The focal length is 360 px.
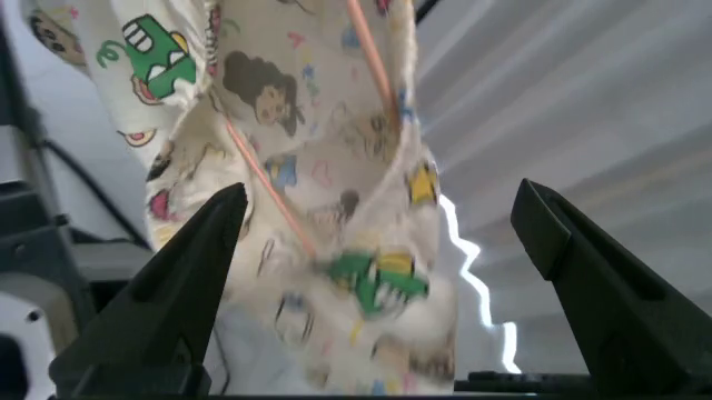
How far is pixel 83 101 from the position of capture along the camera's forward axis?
100.6 cm

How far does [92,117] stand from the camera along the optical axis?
1.003 meters

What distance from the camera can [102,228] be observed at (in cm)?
93.7

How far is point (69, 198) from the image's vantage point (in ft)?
3.055

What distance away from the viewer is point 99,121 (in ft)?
3.300

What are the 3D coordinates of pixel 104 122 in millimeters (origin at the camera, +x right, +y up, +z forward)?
(-705, 215, 1007)

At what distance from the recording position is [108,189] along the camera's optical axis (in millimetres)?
971

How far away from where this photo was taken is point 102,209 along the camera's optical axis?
94.9cm

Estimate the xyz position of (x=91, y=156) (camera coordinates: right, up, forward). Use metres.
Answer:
(-0.714, 0.116, 0.971)

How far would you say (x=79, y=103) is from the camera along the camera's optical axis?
1.000 meters

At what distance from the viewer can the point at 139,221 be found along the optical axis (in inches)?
38.41

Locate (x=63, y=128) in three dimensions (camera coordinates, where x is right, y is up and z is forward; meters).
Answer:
(-0.786, 0.191, 0.964)
